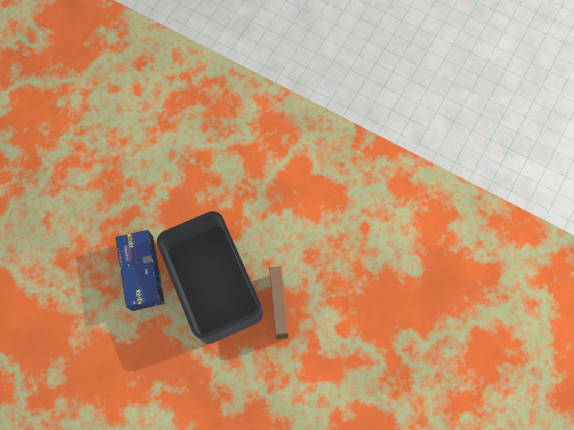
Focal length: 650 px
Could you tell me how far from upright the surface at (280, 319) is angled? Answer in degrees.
90
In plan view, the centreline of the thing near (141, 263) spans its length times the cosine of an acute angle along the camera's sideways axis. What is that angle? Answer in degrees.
77
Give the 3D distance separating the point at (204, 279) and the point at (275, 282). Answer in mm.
82
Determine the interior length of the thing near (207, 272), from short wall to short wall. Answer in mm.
109
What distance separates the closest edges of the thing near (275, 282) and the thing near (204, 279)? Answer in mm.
11
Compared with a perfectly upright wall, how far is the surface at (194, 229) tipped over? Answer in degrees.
0
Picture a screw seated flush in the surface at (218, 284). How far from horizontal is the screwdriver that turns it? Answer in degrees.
90
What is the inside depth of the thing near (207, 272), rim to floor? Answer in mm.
42
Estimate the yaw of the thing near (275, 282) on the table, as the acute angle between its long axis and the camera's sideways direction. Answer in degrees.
84
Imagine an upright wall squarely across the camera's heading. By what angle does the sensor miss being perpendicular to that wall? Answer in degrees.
18
